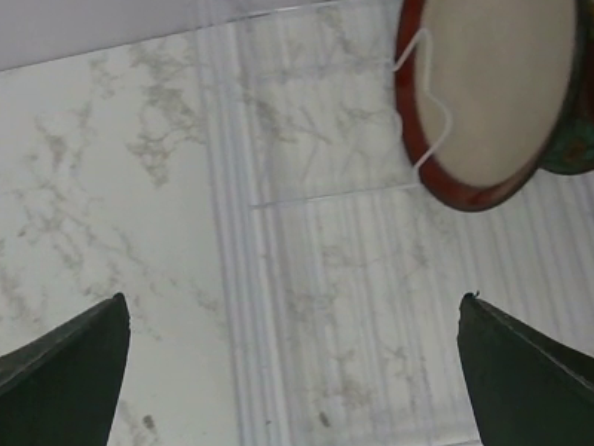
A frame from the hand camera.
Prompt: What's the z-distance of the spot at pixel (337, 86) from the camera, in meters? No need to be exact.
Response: Approximately 0.50 meters

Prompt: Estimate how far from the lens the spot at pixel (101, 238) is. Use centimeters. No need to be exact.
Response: Approximately 46 centimeters

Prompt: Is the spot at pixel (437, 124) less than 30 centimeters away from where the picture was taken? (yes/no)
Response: No

